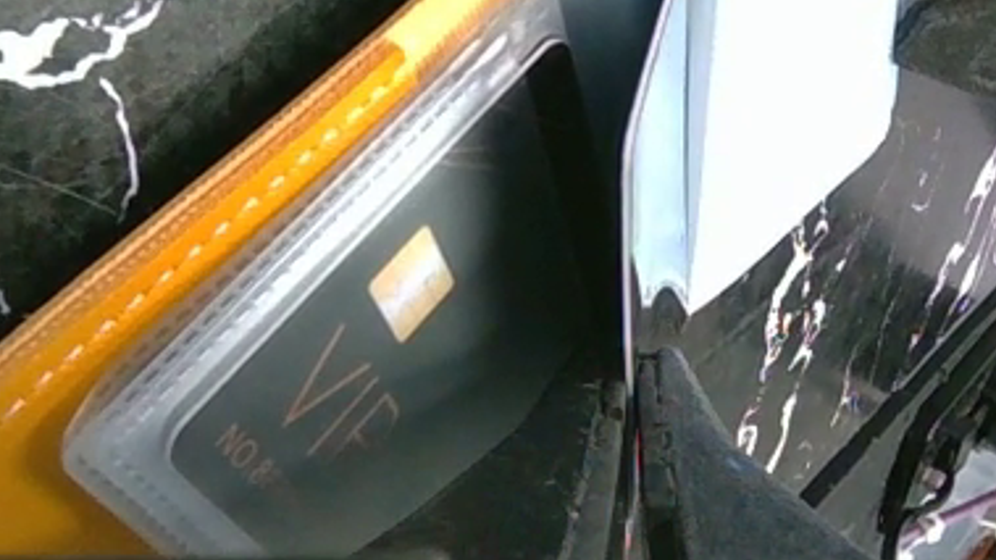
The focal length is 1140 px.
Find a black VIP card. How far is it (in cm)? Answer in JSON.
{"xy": [392, 377], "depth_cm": 11.9}
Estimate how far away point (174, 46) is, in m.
0.093
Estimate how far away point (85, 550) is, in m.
0.097
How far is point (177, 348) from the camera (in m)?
0.093
